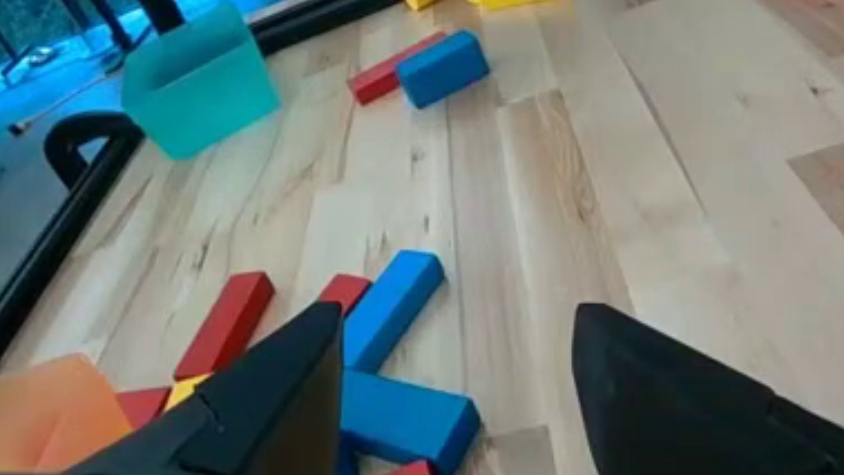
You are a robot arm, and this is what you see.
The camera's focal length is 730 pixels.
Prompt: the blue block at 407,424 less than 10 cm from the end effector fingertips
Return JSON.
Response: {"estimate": false}

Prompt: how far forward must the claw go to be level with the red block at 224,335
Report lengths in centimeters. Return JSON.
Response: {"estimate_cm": 24.2}

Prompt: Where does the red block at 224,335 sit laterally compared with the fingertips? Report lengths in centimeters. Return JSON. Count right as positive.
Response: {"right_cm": -10.3}

